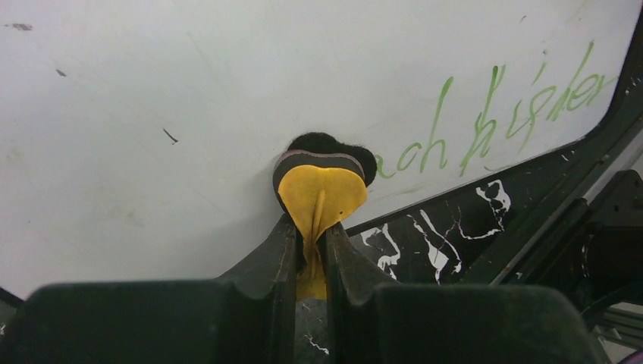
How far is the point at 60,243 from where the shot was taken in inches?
4.98

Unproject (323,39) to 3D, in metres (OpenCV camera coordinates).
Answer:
(0.003, -0.047, 0.105)

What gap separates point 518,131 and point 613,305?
228 millimetres

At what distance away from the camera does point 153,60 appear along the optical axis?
9.7 cm

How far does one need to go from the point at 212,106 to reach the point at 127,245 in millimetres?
72

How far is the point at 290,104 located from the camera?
0.379 ft

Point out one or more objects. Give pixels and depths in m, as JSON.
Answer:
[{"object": "whiteboard", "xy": [227, 92], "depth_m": 0.108}]

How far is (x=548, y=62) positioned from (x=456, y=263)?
0.162 m

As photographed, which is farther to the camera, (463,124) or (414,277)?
(414,277)

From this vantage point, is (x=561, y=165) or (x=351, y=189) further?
(x=561, y=165)

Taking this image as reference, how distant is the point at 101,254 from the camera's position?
0.134 metres

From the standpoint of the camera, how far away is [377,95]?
121mm

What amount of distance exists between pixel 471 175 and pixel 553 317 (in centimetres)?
13.9

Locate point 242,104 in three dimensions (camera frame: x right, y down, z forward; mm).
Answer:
(-25, -28, 111)

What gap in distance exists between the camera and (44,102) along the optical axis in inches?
3.81

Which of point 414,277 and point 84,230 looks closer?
point 84,230

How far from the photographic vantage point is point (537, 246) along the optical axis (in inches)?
10.93

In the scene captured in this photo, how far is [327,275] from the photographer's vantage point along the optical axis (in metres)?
0.107
